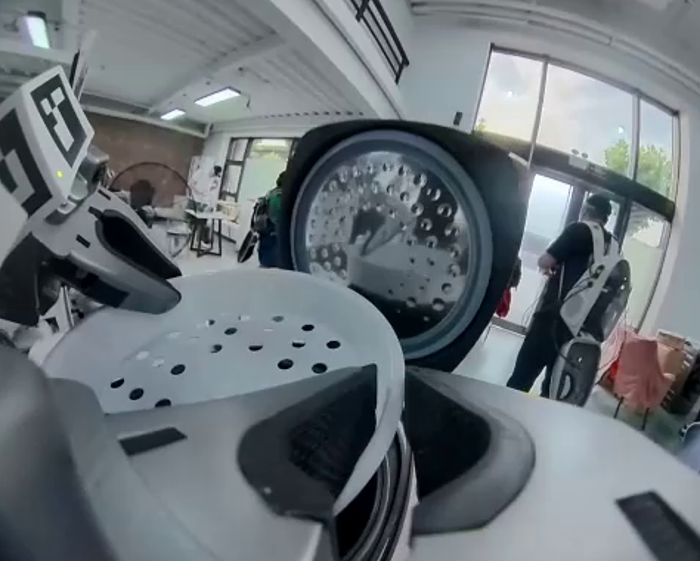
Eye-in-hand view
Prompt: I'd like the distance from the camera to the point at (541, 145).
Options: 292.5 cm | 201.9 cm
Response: 201.9 cm

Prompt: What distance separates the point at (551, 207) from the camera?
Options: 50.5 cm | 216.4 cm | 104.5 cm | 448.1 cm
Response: 216.4 cm

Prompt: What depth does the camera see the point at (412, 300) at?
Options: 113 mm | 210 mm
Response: 210 mm

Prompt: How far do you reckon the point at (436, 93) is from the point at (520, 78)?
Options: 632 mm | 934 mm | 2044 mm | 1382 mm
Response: 1382 mm

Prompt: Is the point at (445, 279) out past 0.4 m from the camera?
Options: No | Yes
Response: No

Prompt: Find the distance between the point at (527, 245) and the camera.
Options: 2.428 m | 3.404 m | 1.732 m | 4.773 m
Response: 2.428 m

